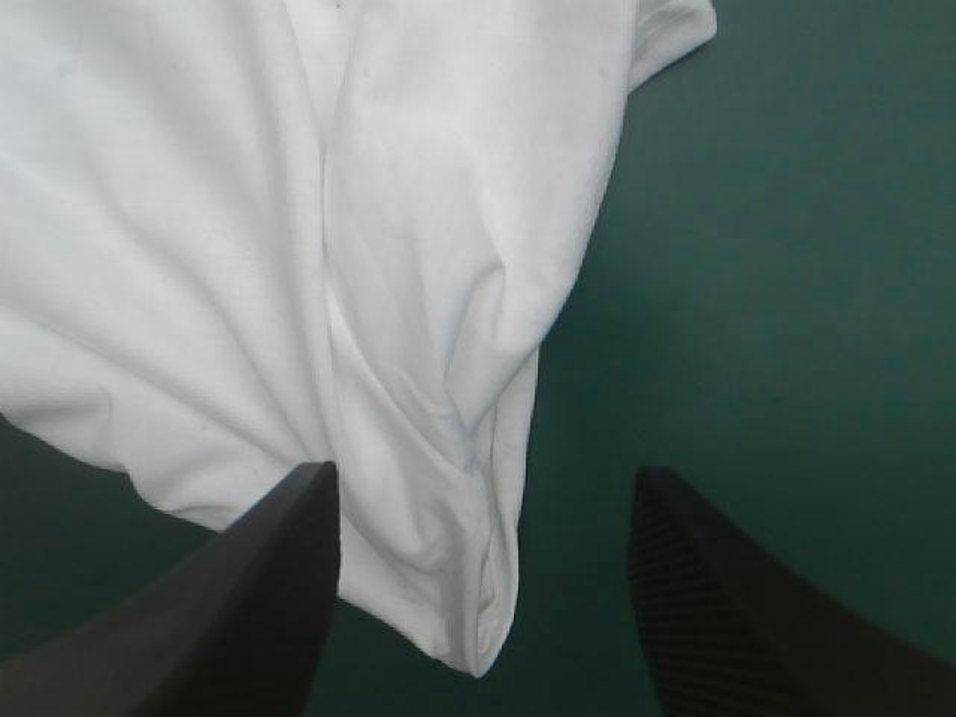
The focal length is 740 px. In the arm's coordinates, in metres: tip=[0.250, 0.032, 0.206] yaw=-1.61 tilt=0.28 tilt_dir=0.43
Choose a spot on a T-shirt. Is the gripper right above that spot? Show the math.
T-shirt: at (432, 448)
Spot straight below the gripper: (527, 381)
Gap right in the picture ≈ -0.025 m
Gap up in the picture ≈ -0.014 m
Picture right, in the arm's axes = (cos(yaw), sin(yaw)) = (cos(-1.61), sin(-1.61)) = (-0.039, -0.999)
Picture up, in the arm's axes = (-sin(yaw), cos(yaw)) = (0.999, -0.039)
Move = gap right · picture right + gap up · picture up = -0.025 · (-0.039, -0.999) + (-0.014) · (0.999, -0.039) = (-0.013, 0.026) m
Goal = tip + move = (0.250, 0.032) + (-0.013, 0.026) = (0.237, 0.058) m
Distance to move = √((-0.013)² + 0.026²) = 0.029 m
Lined up (within 0.02 m)? 0.029 ≥ 0.02, so no
